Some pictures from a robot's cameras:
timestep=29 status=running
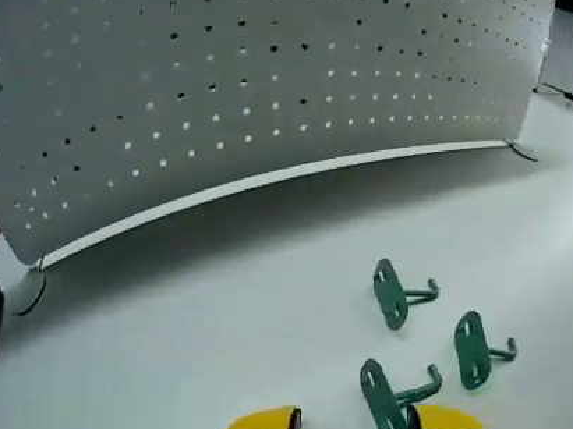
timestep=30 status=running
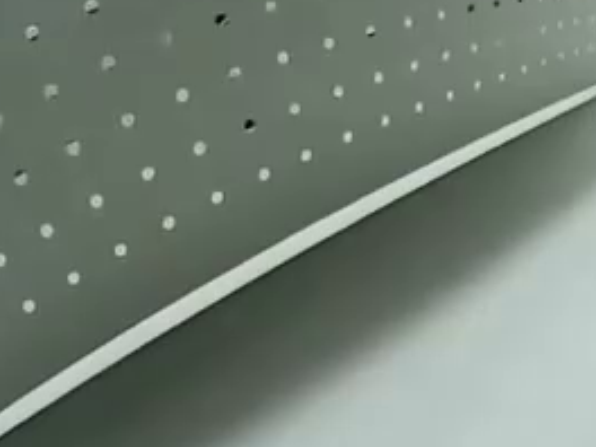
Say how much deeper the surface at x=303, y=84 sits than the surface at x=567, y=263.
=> I'd say 3.0 cm.
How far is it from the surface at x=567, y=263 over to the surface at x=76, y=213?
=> ~22.4 cm
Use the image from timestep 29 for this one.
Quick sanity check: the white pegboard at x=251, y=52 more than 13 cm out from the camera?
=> Yes.
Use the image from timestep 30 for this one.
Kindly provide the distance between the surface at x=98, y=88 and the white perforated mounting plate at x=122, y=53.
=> I get 1.7 cm.
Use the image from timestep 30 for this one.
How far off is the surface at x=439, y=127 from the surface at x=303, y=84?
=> Roughly 10.0 cm in a straight line.
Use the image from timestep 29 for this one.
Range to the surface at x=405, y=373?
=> The camera is 12.9 cm from the surface at x=405, y=373.
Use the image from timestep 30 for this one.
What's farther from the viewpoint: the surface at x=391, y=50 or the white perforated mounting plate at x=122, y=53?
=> Looks like the surface at x=391, y=50.
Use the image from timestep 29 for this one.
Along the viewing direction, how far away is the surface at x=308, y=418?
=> It's roughly 11.8 cm from the lens.
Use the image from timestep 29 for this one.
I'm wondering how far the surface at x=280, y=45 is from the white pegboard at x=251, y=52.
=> My estimate is 2.4 cm.
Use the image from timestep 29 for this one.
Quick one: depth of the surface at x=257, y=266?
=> It's 20.3 cm away.
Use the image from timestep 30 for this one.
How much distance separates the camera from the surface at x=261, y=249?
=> It's 24.8 cm away.
